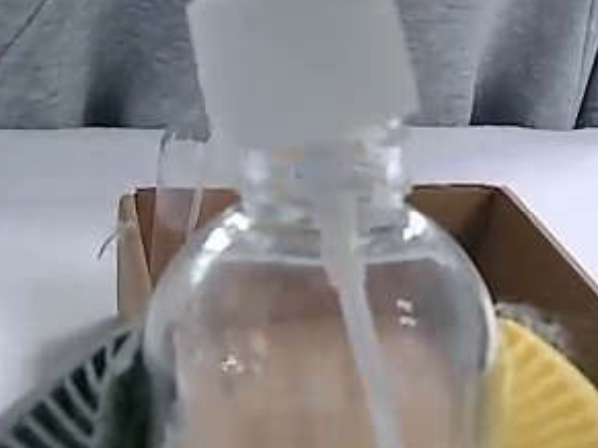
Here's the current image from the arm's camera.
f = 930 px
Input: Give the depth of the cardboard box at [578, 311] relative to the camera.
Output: About 0.362 m.
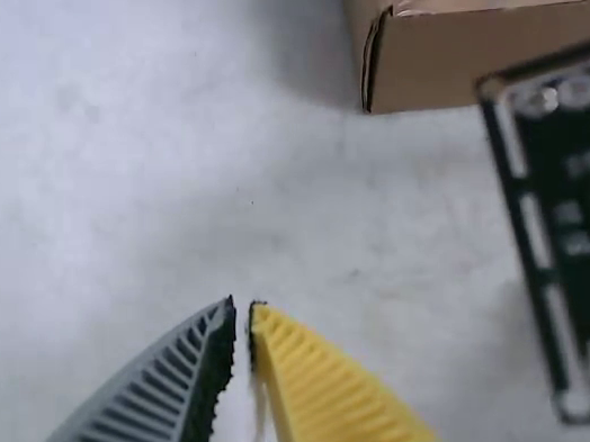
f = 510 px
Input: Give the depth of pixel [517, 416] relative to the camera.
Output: About 0.155 m.
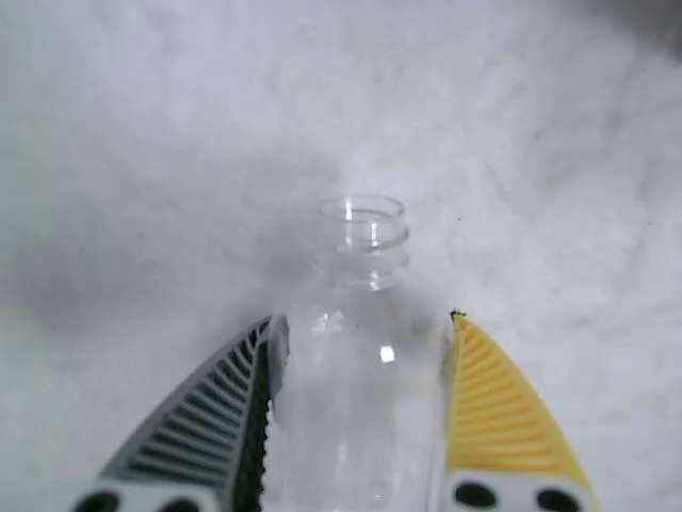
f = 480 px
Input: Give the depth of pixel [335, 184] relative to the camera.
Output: About 0.119 m.
